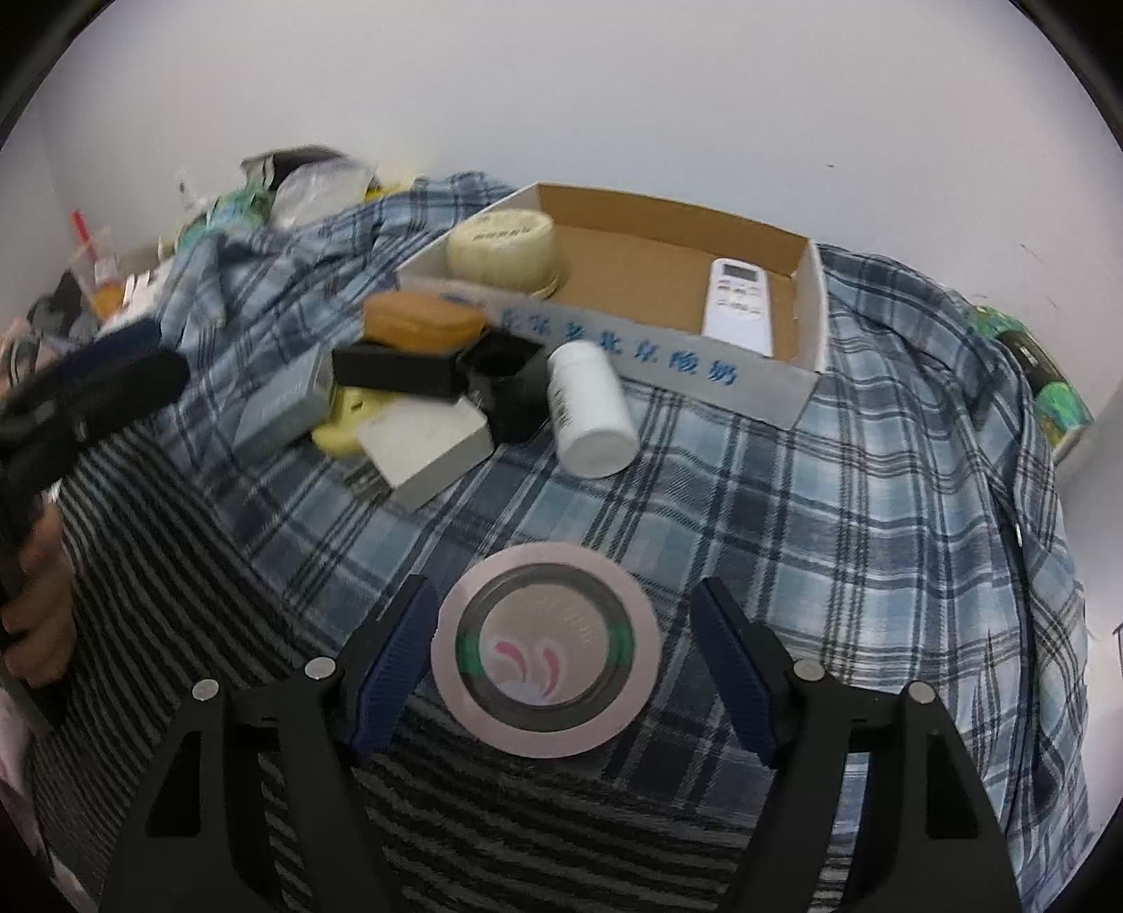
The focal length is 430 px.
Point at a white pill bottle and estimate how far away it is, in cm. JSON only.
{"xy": [594, 432], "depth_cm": 15.9}
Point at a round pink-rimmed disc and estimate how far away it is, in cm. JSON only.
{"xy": [524, 743], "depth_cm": 10.7}
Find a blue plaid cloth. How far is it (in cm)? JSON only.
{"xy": [895, 534], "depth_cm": 15.1}
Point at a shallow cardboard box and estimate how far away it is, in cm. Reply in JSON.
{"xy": [629, 293], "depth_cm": 26.7}
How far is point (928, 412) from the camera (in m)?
0.200
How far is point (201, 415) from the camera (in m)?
0.222
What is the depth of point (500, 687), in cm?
11.6
